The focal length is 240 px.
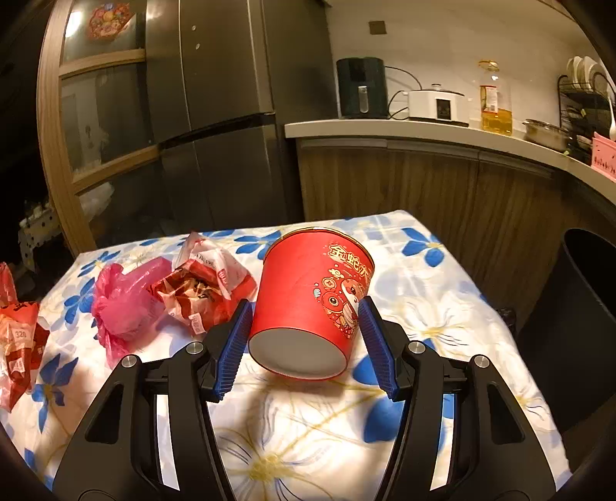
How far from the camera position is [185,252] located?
7.36 inches

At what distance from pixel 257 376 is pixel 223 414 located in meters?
0.039

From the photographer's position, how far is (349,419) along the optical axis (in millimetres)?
115

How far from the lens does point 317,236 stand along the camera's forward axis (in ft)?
0.492

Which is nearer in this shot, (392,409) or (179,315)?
(392,409)

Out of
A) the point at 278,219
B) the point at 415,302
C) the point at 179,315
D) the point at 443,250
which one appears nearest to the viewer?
the point at 179,315

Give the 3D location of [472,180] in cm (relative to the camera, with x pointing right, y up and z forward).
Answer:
(50.0, 19.3, 54.6)

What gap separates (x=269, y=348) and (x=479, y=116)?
1282 mm

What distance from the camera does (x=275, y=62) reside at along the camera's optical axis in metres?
0.607

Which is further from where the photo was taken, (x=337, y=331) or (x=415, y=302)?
(x=415, y=302)

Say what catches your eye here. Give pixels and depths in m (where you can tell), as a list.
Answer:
- crumpled red wrapper [204,293]: 0.177 m
- red paper cup [314,297]: 0.110 m
- wood counter [424,135]: 0.548 m
- steel fridge [223,116]: 0.673 m
- pink plastic bag [123,297]: 0.146 m
- dark bin [578,328]

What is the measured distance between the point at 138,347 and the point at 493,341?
0.334m

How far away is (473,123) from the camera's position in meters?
0.754

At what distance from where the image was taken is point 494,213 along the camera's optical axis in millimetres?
550

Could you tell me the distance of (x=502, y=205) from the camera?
1.720 feet

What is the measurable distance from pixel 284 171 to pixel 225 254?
0.639 m

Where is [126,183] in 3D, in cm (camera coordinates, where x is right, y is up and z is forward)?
(-90.6, 31.4, 90.8)

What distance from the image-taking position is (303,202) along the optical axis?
87.7 centimetres
